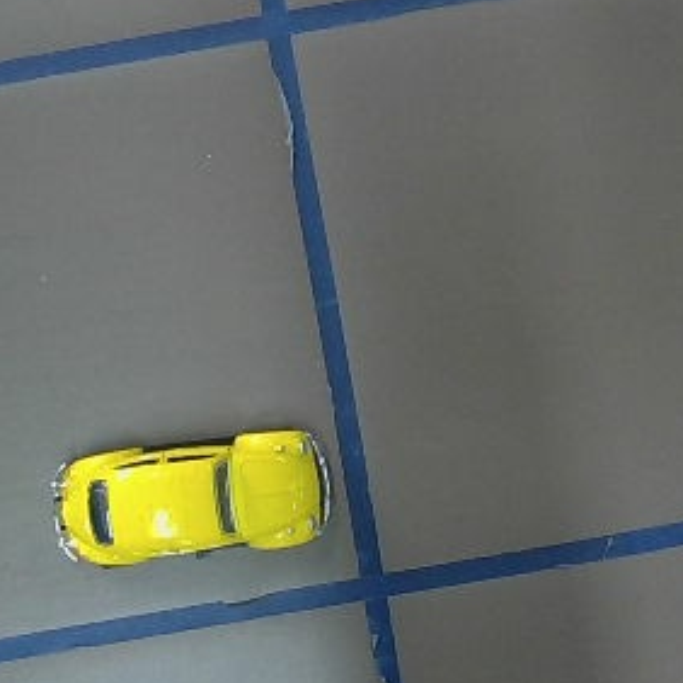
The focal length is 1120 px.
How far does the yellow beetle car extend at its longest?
10.9cm
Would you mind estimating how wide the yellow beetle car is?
4.2cm
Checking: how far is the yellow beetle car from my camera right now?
43.7cm
